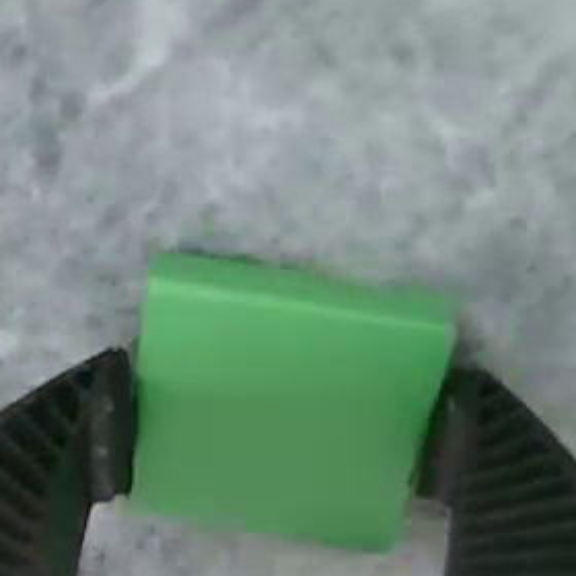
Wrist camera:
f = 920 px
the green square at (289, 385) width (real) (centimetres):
3.4
